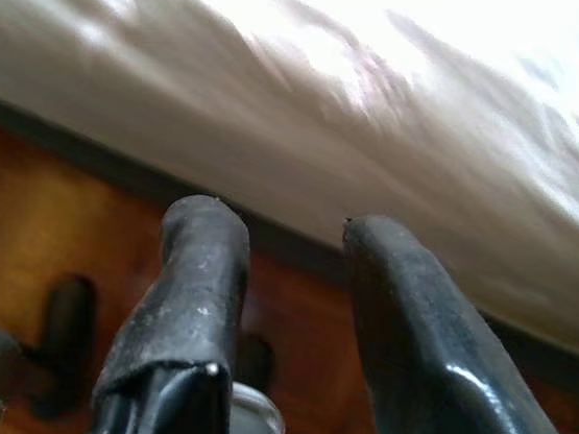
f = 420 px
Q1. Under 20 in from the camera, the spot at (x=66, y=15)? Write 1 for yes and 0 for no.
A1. 1

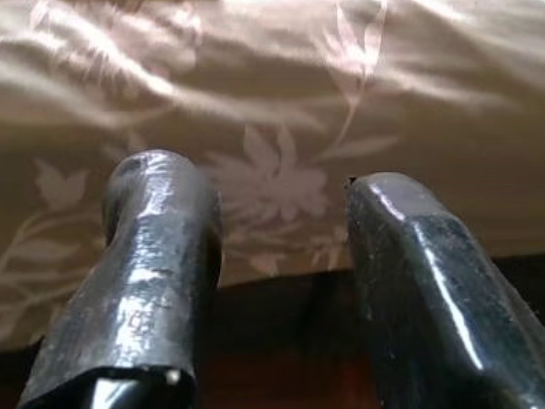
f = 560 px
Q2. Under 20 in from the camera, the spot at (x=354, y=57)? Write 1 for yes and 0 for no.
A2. 1

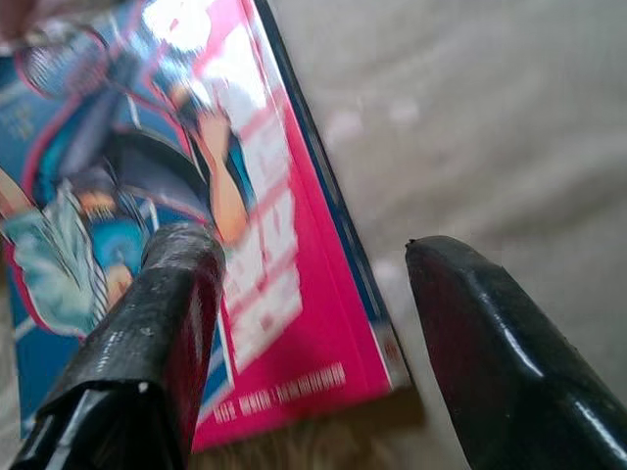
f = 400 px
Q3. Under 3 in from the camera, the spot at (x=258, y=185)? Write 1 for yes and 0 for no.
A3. 0

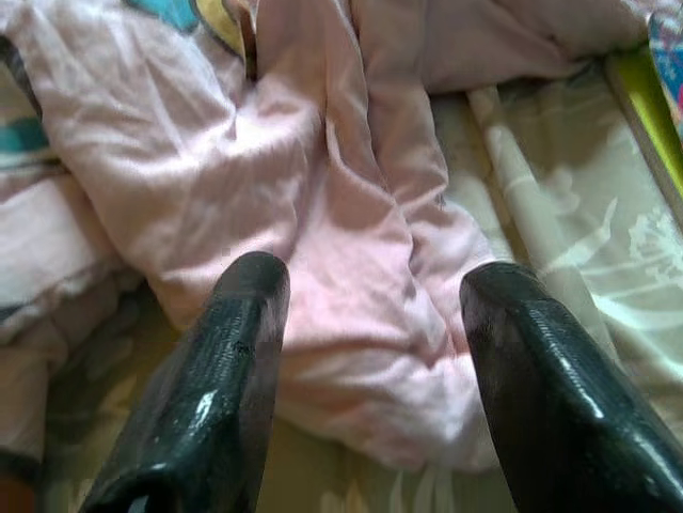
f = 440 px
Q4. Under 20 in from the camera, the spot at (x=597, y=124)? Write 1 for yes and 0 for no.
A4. 1

